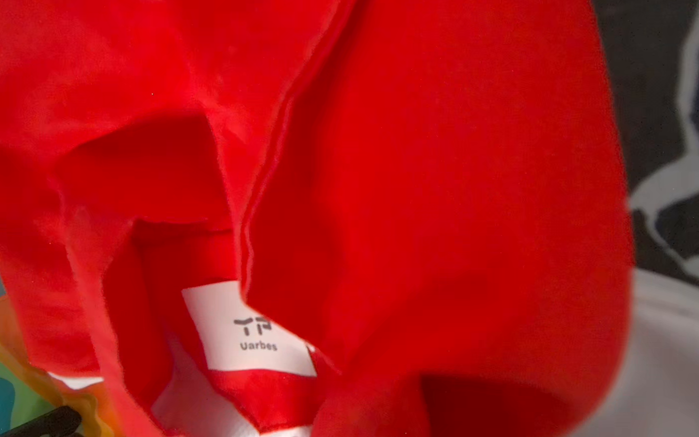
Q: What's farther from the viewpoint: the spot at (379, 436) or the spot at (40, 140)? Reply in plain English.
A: Given the spot at (379, 436) and the spot at (40, 140), the farther one from the lens is the spot at (40, 140).
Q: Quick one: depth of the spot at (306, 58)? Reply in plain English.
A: Relative to the camera, the spot at (306, 58) sits at a depth of 70 mm.
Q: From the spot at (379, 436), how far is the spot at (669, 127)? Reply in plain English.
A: A straight line from the spot at (379, 436) to the spot at (669, 127) would be 81 mm long.
